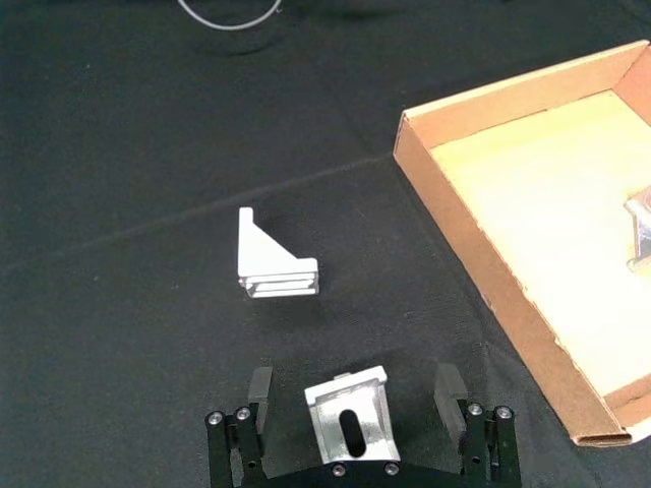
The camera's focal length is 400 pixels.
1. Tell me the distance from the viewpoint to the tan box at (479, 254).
About 0.220 metres
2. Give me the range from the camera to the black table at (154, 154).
About 0.276 metres
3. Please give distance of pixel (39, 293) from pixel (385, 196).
About 0.215 metres
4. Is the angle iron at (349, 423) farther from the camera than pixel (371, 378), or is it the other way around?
The angle iron at (349, 423)
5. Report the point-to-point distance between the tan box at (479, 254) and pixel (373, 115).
About 0.138 metres
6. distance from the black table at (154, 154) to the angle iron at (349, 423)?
About 0.215 metres
